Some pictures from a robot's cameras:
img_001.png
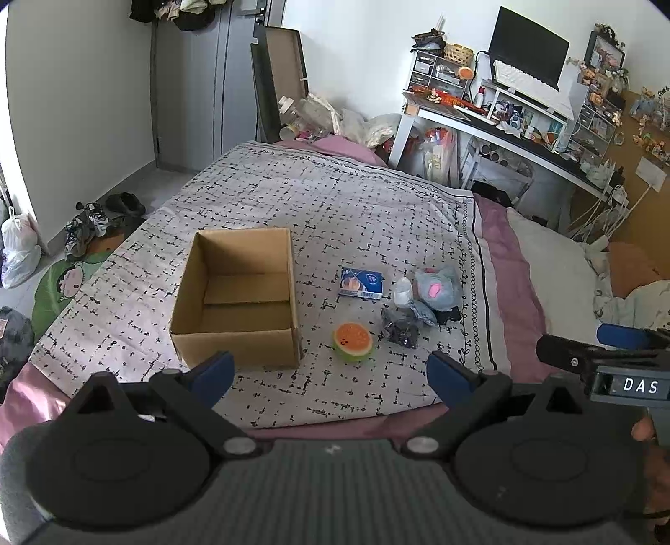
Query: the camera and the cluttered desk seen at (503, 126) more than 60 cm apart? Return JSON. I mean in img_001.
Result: {"result": true}
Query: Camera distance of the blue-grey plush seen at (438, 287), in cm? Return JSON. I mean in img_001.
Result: {"result_cm": 46.2}
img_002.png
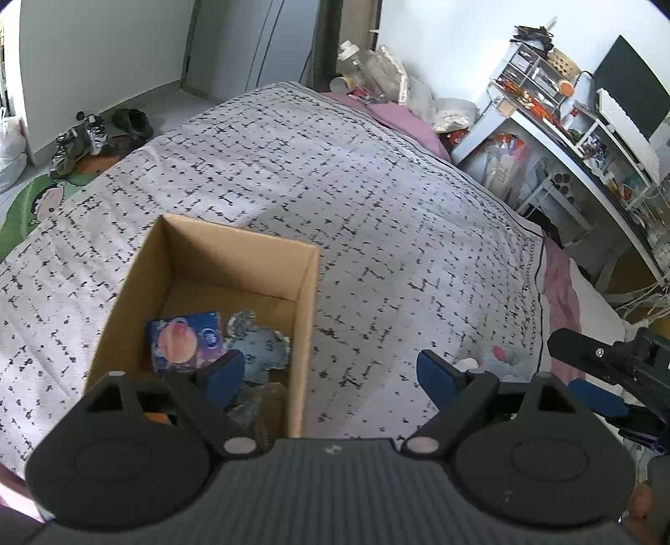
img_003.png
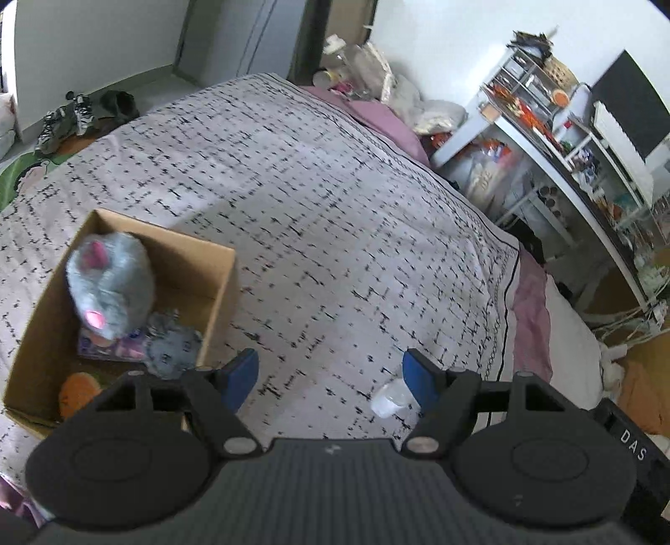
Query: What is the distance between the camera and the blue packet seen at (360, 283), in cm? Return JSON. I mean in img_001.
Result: {"result_cm": 49.9}
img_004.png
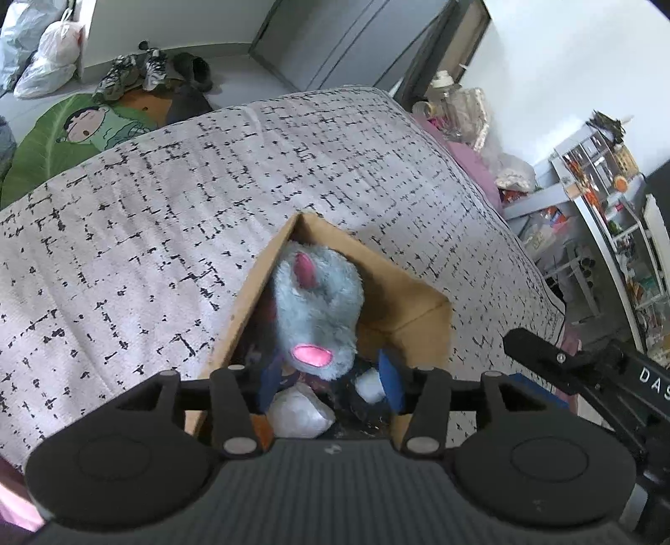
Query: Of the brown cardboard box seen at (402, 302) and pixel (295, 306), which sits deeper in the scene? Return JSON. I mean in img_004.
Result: {"result": "brown cardboard box seen at (402, 302)"}
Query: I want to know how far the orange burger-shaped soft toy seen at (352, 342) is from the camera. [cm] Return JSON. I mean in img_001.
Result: {"result_cm": 40.6}
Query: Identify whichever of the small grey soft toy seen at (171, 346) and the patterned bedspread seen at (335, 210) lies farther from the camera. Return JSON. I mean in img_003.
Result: {"result": "patterned bedspread"}
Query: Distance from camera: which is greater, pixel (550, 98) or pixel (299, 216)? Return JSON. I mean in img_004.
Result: {"result": "pixel (550, 98)"}
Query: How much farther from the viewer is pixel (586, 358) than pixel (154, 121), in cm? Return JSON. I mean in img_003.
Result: {"result_cm": 19.1}
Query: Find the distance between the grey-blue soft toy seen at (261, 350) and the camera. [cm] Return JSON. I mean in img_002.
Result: {"result_cm": 26.4}
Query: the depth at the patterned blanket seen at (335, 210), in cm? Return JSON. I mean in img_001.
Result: {"result_cm": 68.8}
